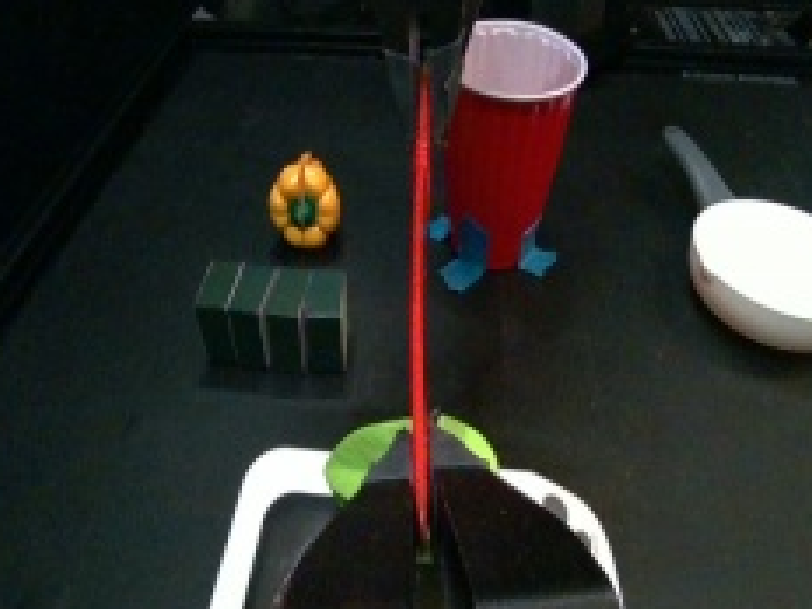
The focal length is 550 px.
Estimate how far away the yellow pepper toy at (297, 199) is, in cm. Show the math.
Actual span ≈ 5.0 cm
Opposite edges: (271, 199), (337, 199)
Apparent span = 337 - 271 = 66 px
Depth = focal length * actual span / apparent span = 550 * 5.0 / 66 = 41.7 cm
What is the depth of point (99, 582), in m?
0.272
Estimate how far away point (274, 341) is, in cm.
34.1
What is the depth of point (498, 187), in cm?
37.2
